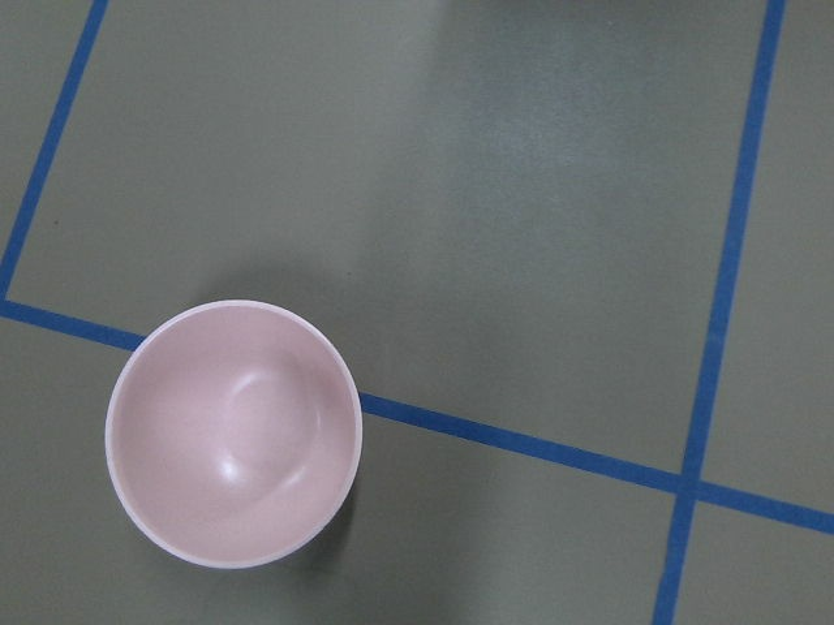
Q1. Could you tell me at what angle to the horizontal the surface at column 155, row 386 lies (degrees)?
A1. 68 degrees

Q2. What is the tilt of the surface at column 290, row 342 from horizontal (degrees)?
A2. 67 degrees

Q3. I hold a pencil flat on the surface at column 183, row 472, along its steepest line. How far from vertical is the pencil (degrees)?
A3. 25 degrees

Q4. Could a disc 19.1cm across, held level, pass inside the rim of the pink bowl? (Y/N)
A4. N

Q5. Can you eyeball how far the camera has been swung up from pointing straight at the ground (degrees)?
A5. 9 degrees

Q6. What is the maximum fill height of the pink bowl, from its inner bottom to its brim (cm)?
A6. 5.7cm

